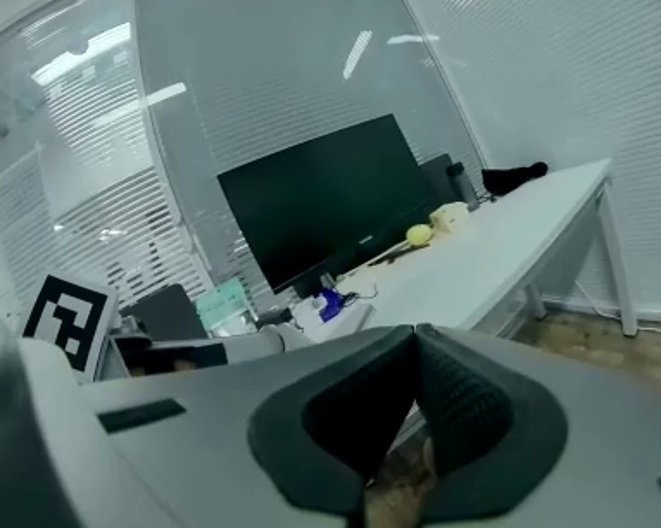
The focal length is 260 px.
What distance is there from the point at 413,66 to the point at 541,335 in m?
1.49

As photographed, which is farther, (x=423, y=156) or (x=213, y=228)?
(x=423, y=156)

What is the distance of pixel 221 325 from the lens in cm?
84.1

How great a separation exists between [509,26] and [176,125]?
4.198ft

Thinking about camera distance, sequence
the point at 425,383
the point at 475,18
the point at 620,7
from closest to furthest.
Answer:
the point at 425,383 < the point at 620,7 < the point at 475,18

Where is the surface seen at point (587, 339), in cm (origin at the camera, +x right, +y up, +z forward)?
(106.5, -41.1, 80.4)

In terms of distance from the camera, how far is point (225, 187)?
2.354 feet

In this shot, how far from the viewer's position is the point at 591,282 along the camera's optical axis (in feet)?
2.68

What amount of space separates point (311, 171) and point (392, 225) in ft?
1.00

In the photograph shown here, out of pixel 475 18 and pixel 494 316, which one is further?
pixel 475 18

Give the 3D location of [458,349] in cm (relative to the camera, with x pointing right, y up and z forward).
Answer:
(4.0, -3.0, 8.1)

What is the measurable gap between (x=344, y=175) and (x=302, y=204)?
159 millimetres

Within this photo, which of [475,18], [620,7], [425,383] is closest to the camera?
[425,383]

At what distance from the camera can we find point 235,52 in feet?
2.69

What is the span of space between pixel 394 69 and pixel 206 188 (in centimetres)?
93.5

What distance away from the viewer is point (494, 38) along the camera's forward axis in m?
0.63

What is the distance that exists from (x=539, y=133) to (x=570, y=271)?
0.68 m

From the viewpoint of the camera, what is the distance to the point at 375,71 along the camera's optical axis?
937 millimetres

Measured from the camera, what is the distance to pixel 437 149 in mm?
1024

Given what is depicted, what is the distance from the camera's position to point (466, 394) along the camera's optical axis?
2.82 inches

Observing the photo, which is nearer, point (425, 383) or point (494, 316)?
point (425, 383)

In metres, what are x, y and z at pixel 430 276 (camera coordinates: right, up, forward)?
(0.226, -0.036, 0.578)

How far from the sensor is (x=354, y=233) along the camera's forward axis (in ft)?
2.61
